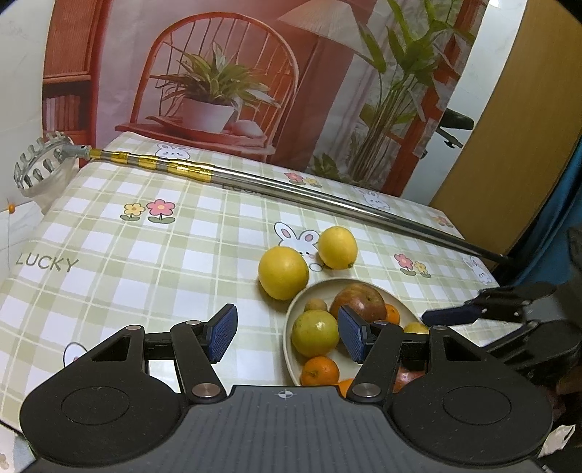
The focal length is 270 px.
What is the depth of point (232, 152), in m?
0.727
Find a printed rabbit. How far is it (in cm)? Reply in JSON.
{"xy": [308, 238], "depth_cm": 40.8}
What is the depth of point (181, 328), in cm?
9.5
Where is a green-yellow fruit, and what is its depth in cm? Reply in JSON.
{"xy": [314, 332], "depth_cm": 22.6}
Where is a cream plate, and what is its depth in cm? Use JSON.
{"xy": [326, 289], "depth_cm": 31.1}
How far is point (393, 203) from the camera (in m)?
0.654
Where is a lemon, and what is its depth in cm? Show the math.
Pixel: (283, 271)
Endpoints: (267, 251), (297, 293)
Size in the image = √((297 - 267)² + (293 - 251)²) = 52 px
Physical size ≈ 5.4 cm
Depth = focal length × physical size / size in the image = 270 × 5.4 / 52 = 28.0 cm
